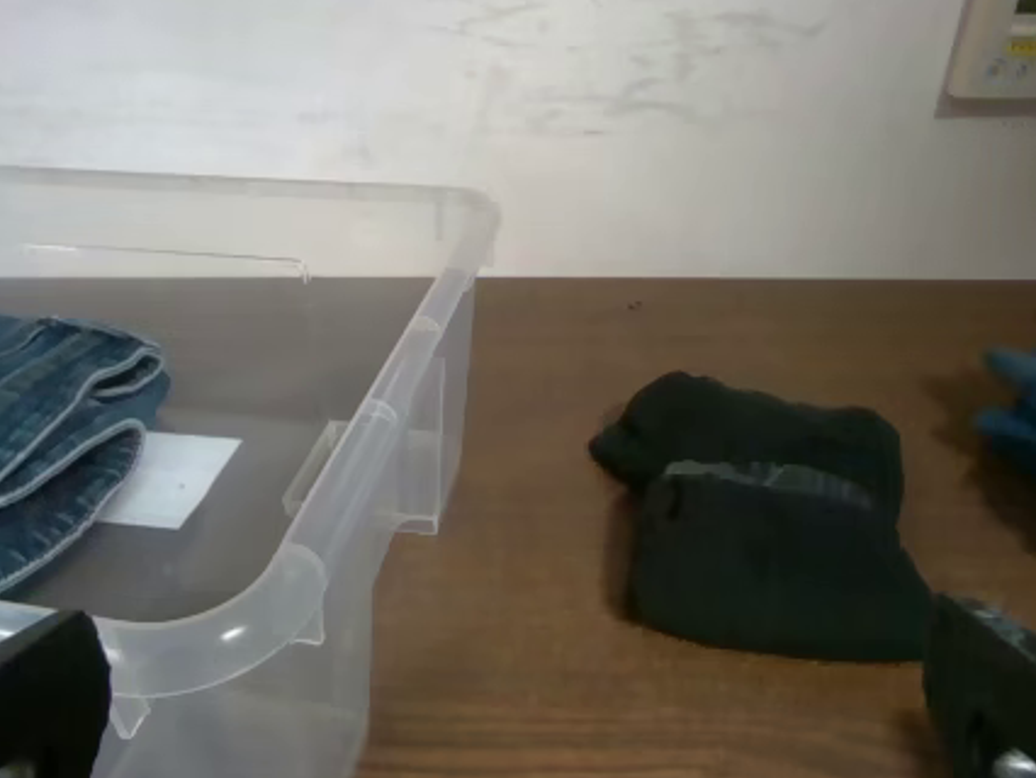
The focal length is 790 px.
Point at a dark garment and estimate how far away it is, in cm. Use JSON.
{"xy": [694, 419], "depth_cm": 38.9}
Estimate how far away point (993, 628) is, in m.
0.08
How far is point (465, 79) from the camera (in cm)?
56.4
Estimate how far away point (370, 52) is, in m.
0.56
